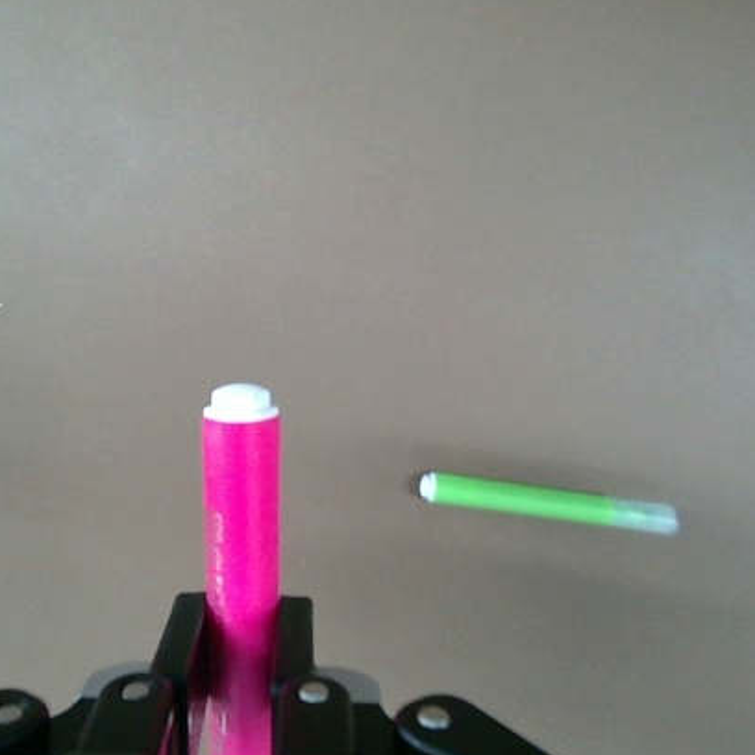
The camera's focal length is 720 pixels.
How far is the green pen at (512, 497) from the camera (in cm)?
37.8
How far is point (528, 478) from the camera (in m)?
0.380
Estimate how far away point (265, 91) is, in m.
0.360
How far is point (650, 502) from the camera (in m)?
0.378
